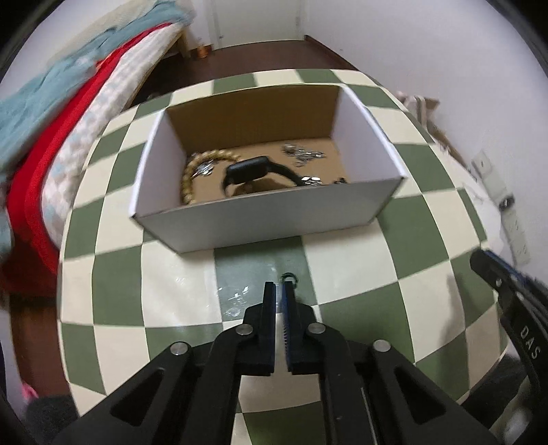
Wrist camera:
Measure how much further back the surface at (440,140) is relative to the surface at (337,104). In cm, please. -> approximately 39.7 cm
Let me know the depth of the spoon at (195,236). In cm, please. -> I don't see a spoon.
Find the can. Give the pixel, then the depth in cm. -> I can't spot any can.
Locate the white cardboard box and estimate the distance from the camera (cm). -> (260,223), 13.5 cm
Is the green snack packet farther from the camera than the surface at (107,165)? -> I can't find the green snack packet in this picture.
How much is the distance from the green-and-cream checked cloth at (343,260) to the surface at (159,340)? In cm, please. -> approximately 16.1 cm
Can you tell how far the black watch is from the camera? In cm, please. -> approximately 15.4 cm
